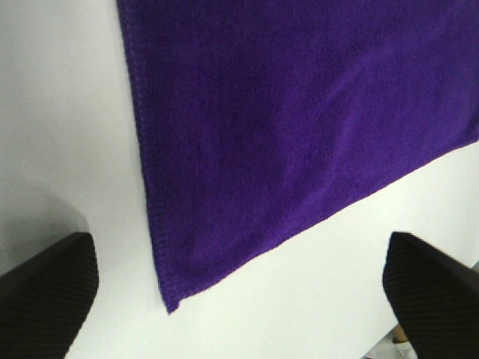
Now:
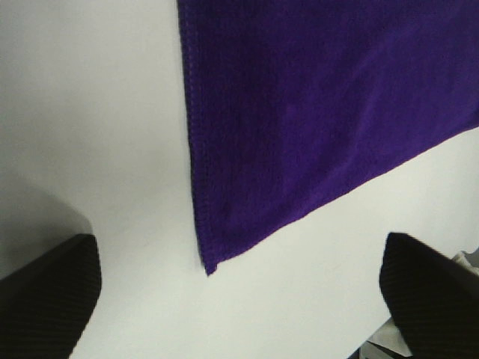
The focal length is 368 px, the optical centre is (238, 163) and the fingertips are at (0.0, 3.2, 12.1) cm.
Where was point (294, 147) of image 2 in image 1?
[264, 175]
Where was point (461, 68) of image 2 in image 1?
[448, 87]
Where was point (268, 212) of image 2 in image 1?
[237, 243]
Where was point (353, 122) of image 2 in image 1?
[329, 146]
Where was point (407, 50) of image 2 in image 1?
[388, 70]
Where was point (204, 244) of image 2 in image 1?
[164, 281]
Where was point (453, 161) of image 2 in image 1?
[445, 179]
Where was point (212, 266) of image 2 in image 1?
[174, 304]
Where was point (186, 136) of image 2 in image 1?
[140, 168]
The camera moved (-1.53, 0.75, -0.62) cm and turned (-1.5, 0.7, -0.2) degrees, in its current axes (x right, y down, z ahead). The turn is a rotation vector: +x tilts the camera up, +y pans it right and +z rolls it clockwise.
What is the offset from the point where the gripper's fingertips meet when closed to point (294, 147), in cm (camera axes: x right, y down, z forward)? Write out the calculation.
In image 1: (264, 175)
Lens distortion: small
With the camera's turn undone = (264, 175) rotated by (1.5, -0.7, 0.2) degrees = (259, 165)
Disparity in x = 259 - 294 = -35 px
Pixels from centre = 259 - 238 = 21 px
Depth = (focal length * move right - pixels from centre * move ahead) / disparity = (368 * (-1.53) - 21 * (-0.62)) / (-35) = (-563.04 - (-13.02)) / (-35) = -550.02 / (-35) = 15.7 cm
Right of the camera = (x - centre x) * depth / focal length = (294 - 238) * 15.7 / 368 = 2.4 cm
Down from the camera = (y - centre y) * depth / focal length = (147 - 163) * 15.7 / 368 = -0.7 cm
Offset = (right, down, depth) - fingertips = (2.4, -0.7, 15.7) - (0.0, 3.2, 12.1) = (2.4, -3.9, 3.6) cm
Between the fingers? no
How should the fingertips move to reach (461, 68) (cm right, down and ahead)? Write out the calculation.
In image 1: (448, 87)
Lens distortion: small
With the camera's turn undone = (448, 87) rotated by (1.5, -0.7, 0.2) degrees = (444, 78)
Disparity in x = 444 - 461 = -17 px
Pixels from centre = 444 - 238 = 206 px
Depth = (focal length * move right - pixels from centre * move ahead) / disparity = (368 * (-1.53) - 206 * (-0.62)) / (-17) = (-563.04 - (-127.72)) / (-17) = -435.32 / (-17) = 25.6 cm
Right of the camera: about 15.3 cm
Down from the camera: about -6.5 cm
Offset = (right, down, depth) - fingertips = (15.3, -6.5, 25.6) - (0.0, 3.2, 12.1) = (15.3, -9.7, 13.5) cm
Between the fingers? no
